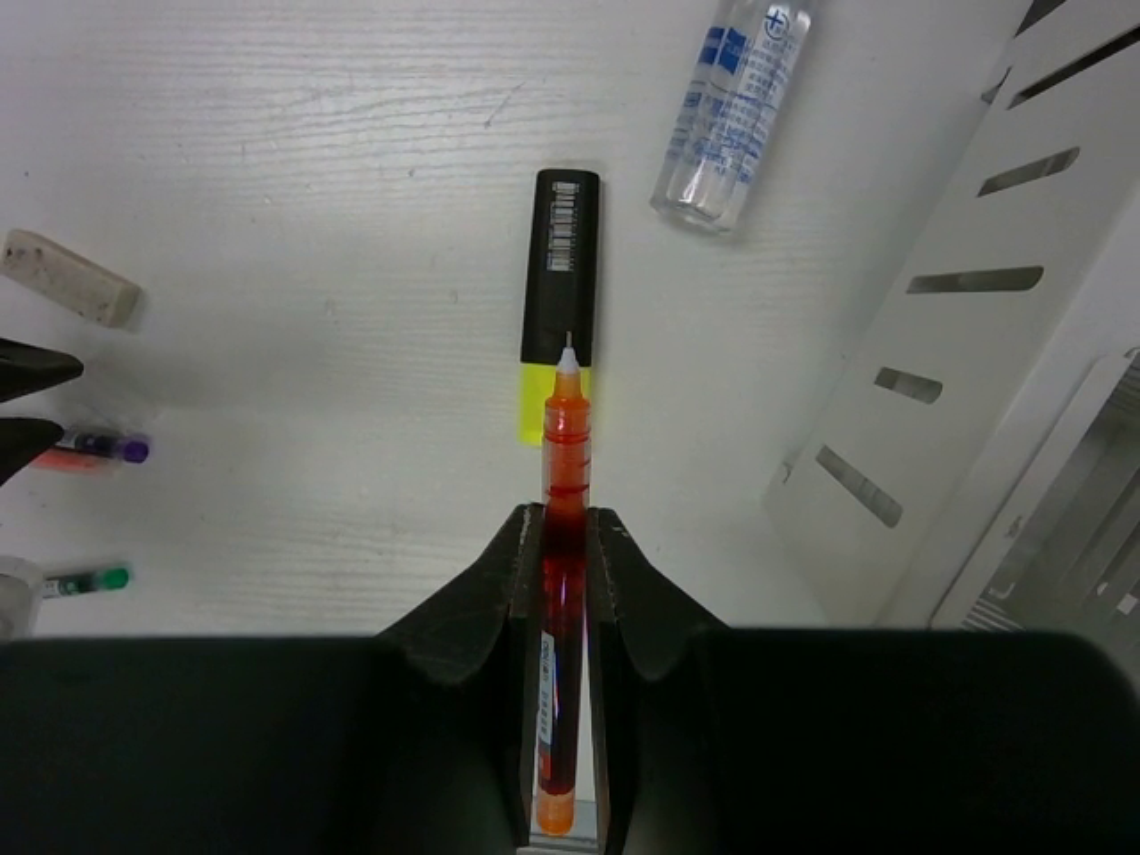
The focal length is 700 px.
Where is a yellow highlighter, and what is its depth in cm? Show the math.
Position in the image: (556, 294)
Opposite edges: (524, 305), (595, 308)
Span in the image = √((595 - 524)² + (308 - 305)²) = 71 px
Actual span ≈ 2.7 cm
Depth = focal length × actual span / span in the image = 700 × 2.7 / 71 = 26.6 cm
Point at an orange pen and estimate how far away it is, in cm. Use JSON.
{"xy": [565, 467], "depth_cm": 13.9}
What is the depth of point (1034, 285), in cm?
15.3
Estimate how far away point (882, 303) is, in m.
0.24
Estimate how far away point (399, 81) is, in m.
0.27
